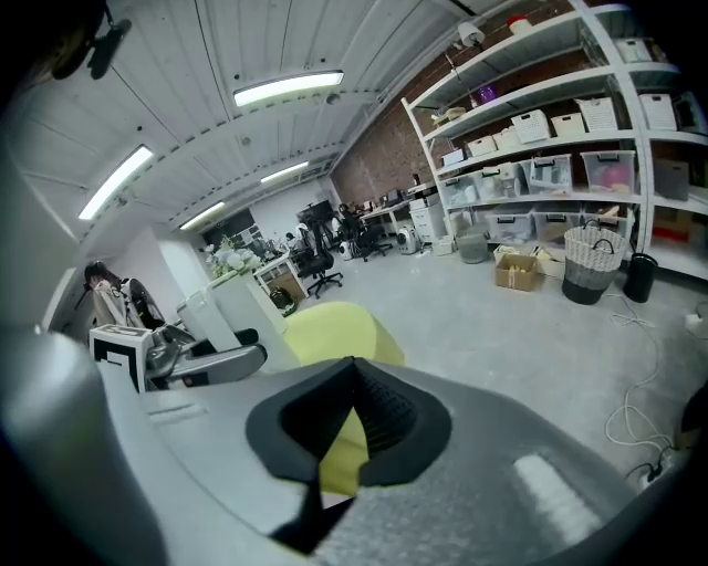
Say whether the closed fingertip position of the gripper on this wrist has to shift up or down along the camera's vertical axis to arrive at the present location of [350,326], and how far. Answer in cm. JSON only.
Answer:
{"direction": "down", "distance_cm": 6.8}

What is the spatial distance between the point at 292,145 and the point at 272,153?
1.497 ft

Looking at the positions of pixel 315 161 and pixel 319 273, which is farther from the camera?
pixel 315 161

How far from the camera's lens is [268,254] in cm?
318.2

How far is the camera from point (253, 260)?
454 mm

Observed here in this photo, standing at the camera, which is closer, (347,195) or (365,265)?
(365,265)

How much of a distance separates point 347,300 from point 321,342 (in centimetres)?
160.7

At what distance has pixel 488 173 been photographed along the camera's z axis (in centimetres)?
105.2

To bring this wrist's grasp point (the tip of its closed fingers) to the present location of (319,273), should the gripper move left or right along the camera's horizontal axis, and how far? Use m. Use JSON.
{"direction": "left", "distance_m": 0.541}

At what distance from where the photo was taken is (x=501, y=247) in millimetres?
1228

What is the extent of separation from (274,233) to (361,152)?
3203 millimetres

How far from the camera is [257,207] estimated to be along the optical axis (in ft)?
13.973

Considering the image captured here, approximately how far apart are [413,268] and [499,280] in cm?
105.5

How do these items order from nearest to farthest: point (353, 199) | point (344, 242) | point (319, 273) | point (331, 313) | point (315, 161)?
point (331, 313) < point (319, 273) < point (344, 242) < point (315, 161) < point (353, 199)

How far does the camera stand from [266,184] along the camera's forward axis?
12.769 feet

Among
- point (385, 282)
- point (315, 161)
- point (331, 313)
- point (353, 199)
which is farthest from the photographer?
point (353, 199)

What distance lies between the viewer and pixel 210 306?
167 millimetres

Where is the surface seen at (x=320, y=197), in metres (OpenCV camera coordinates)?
(-1.034, -2.515, 4.814)

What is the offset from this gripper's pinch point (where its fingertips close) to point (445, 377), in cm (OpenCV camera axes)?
(48.8, 46.8, 63.5)

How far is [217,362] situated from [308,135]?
4129 mm

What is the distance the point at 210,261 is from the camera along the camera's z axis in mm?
384

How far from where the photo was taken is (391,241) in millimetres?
3542

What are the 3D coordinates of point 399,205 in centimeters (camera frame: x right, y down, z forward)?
(79.0, -126.4, 267.7)

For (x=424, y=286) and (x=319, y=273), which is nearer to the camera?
(x=424, y=286)

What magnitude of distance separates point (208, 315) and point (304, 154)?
4754mm

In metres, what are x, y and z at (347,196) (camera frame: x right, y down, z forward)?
(-0.185, -2.609, 4.966)

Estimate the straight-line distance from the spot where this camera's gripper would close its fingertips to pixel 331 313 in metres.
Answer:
0.416
